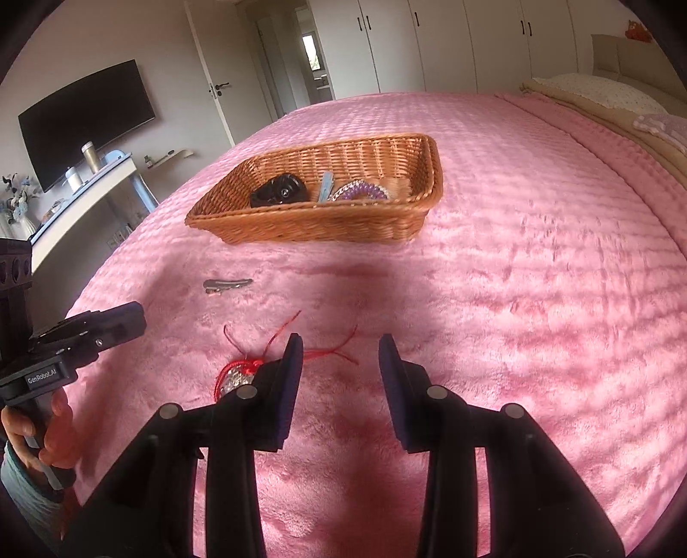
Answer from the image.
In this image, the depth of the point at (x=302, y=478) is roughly 12.1 centimetres.
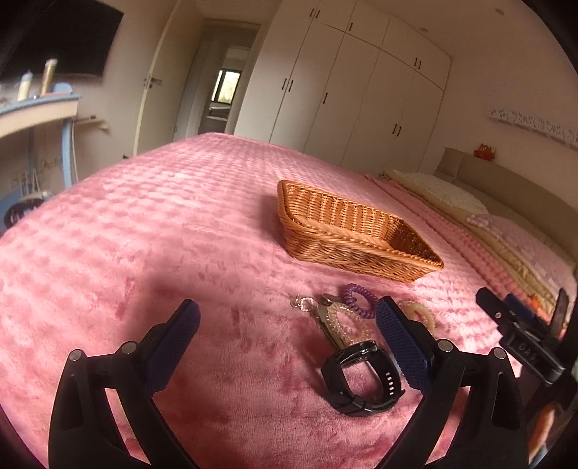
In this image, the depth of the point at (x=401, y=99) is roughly 184.8 centimetres.
